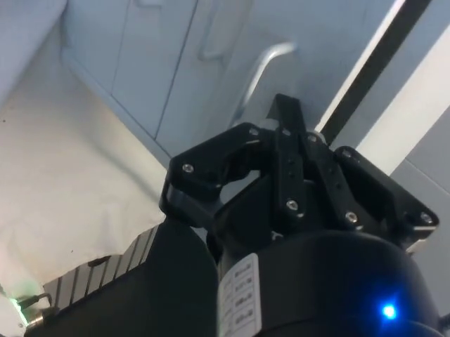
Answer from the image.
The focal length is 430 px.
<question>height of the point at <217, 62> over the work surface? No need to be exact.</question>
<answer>around 21 cm</answer>
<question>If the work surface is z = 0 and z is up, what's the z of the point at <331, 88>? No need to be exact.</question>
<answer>around 31 cm</answer>
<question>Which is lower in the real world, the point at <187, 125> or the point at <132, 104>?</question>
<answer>the point at <132, 104></answer>
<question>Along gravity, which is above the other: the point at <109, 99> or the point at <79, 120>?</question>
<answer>the point at <109, 99></answer>
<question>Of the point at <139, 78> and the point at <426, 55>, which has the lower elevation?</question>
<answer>the point at <139, 78></answer>
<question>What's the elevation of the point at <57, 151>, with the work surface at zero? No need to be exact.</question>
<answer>around 0 cm</answer>
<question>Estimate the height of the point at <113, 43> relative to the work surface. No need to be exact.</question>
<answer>around 8 cm</answer>
